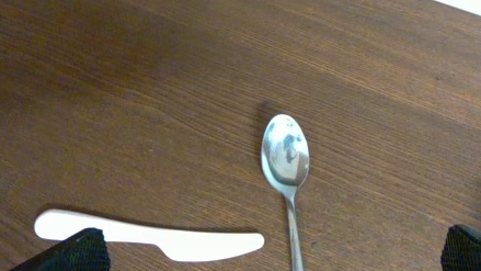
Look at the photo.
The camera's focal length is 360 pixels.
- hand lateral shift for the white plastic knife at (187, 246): Left 3 inches
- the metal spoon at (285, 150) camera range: 12 inches
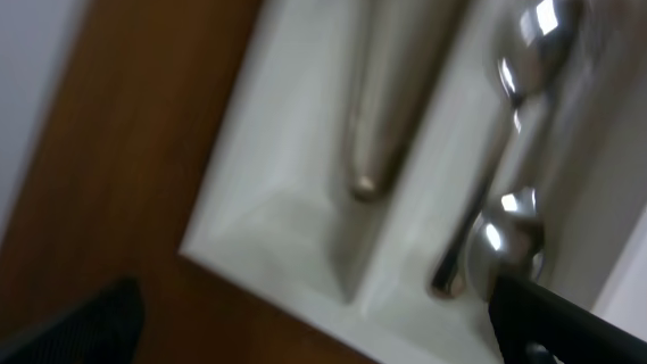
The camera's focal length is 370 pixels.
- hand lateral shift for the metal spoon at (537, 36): Right 5 inches
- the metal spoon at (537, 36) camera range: 8 inches
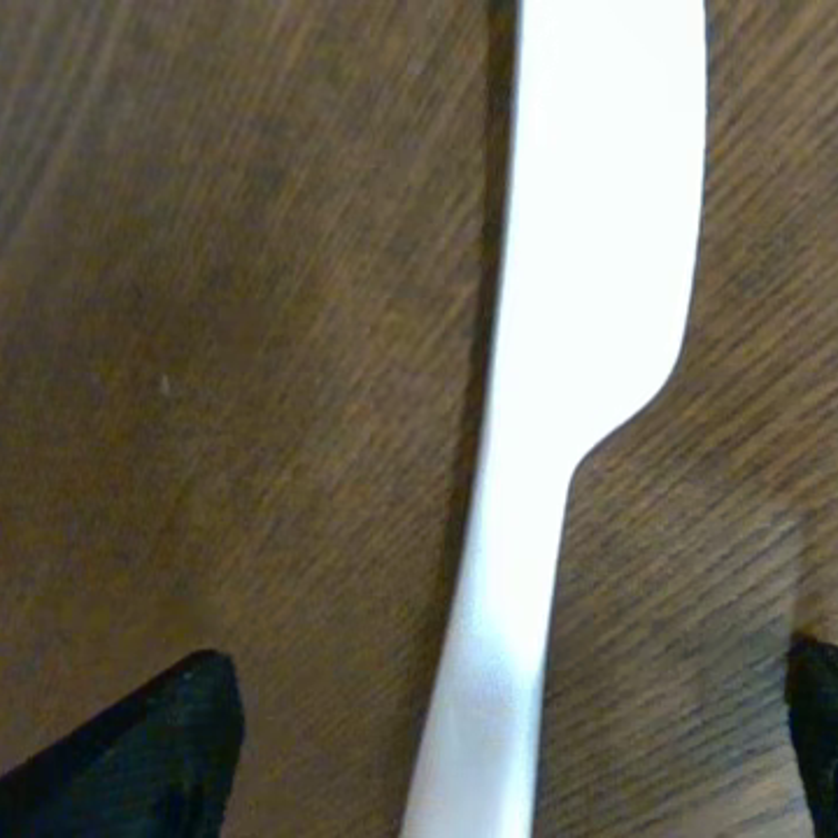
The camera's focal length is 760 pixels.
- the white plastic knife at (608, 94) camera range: 3 inches
